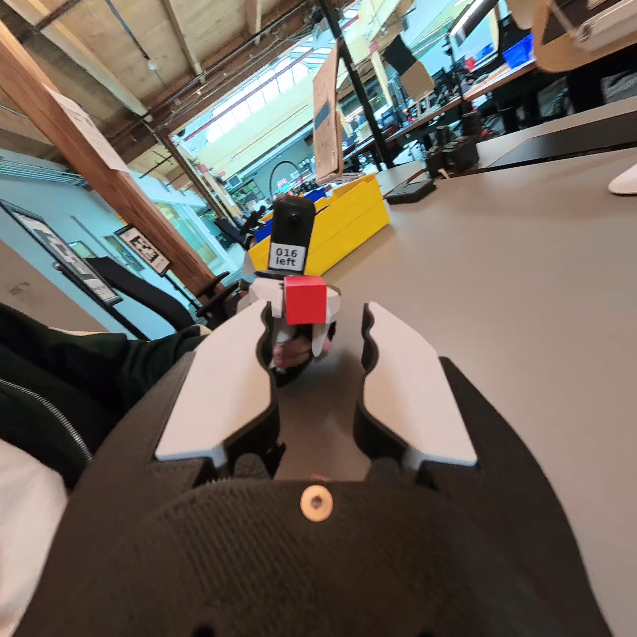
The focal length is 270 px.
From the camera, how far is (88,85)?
3.75m

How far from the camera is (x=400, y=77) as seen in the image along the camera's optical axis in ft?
7.55

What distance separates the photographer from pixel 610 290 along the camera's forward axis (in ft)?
0.61

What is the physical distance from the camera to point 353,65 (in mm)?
1323

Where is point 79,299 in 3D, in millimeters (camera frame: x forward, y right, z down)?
(3429, -3072, -241)

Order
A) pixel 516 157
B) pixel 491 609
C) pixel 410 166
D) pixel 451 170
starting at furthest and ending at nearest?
pixel 410 166
pixel 451 170
pixel 516 157
pixel 491 609

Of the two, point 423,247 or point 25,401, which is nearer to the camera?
point 25,401

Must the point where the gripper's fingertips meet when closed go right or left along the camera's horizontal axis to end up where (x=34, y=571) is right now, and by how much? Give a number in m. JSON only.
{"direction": "left", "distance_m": 0.206}

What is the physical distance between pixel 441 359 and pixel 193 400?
0.08m

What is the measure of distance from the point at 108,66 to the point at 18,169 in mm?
1854

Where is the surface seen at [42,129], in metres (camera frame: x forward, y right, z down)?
(1.412, -1.459, -0.996)

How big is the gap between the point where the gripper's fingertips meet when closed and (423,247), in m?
0.31

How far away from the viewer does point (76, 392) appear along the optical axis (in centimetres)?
31.6

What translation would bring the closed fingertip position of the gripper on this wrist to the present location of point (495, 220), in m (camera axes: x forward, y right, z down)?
(0.201, 0.231, -0.121)

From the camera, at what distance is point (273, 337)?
0.27 m

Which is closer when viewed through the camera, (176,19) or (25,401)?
(25,401)

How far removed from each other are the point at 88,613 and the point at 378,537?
0.145 feet

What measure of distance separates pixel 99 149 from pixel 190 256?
0.70 m

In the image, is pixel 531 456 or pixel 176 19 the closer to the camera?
pixel 531 456

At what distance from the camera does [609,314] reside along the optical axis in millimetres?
176

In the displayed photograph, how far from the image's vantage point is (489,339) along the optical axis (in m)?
0.21

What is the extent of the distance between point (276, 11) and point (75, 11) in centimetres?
343.2

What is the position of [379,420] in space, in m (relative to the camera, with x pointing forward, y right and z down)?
(0.071, 0.016, 0.027)

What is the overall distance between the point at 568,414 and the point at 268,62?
22.649 ft

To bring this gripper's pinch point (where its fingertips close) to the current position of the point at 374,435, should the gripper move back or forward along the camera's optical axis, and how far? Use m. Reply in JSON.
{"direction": "back", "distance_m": 0.074}

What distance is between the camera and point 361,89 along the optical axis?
1379 millimetres

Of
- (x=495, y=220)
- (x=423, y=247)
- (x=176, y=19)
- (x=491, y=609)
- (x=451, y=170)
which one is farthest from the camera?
(x=176, y=19)
